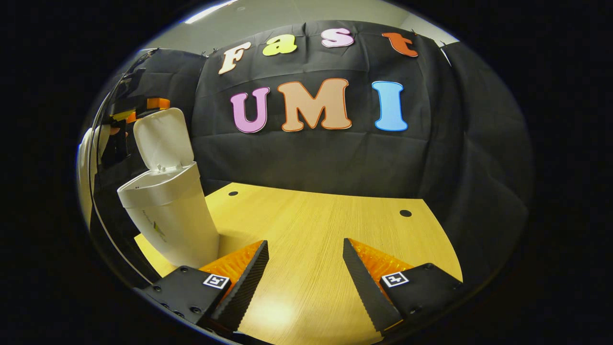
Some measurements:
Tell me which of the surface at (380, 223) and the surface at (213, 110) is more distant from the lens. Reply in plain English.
Looks like the surface at (213, 110).

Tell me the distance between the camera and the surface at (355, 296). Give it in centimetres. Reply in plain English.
24.9 cm.

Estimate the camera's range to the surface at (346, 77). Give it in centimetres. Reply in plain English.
I'd estimate 55.0 cm.

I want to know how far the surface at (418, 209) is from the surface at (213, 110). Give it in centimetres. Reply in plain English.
Straight line: 134.7 cm.

